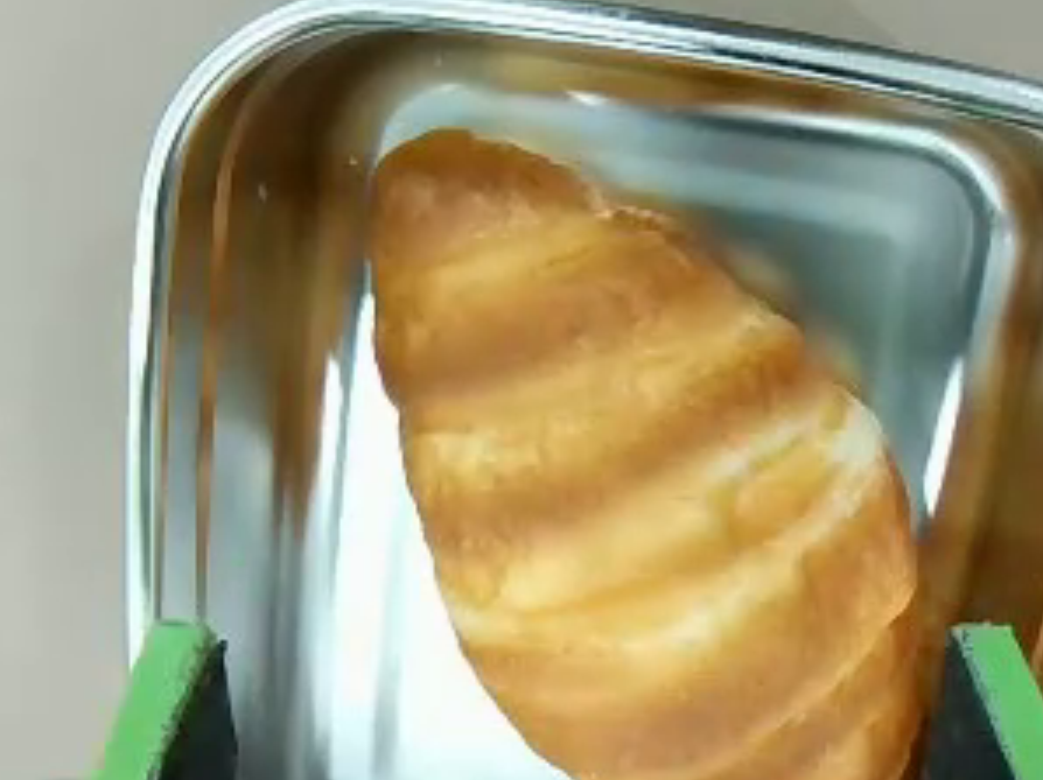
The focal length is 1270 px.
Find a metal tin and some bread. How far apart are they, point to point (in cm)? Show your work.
Metal tin: pixel (964, 229), depth ≈ 18.5 cm
Bread: pixel (666, 522), depth ≈ 15.7 cm
Difference in the image plane ≈ 5.9 cm
Depth difference = 18.5 - 15.7 = 2.8 cm
Straight-line distance = √(difference in the image plane² + depth difference²) = √(5.9² + 2.8²) = 6.5 cm
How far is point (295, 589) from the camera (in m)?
0.20
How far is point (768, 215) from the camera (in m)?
0.19
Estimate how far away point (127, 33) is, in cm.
19.6
